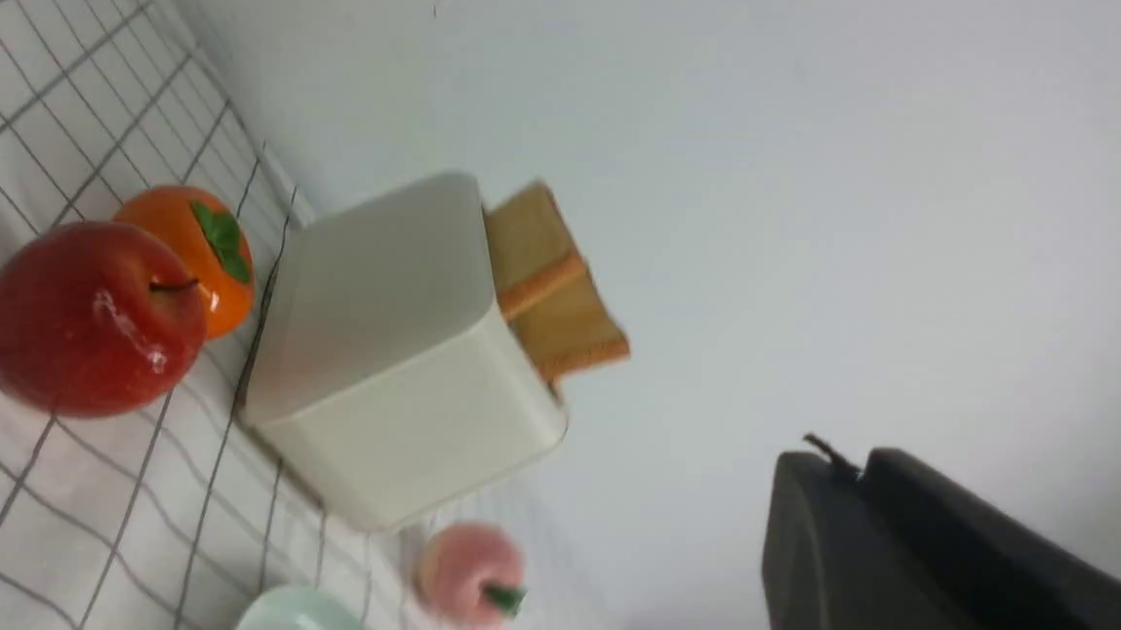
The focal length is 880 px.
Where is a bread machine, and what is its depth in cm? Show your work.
Position in the image: (392, 346)
Edge pixels: (243, 418), (502, 318)
Span in pixels = √((502 − 243)² + (418 − 318)²) = 278 px
Actual span ≈ 15.1 cm
Depth = focal length × actual span / span in pixels = 880 × 15.1 / 278 = 47.8 cm
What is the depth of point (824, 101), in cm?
75.4
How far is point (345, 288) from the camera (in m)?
0.531
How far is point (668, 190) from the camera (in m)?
0.805
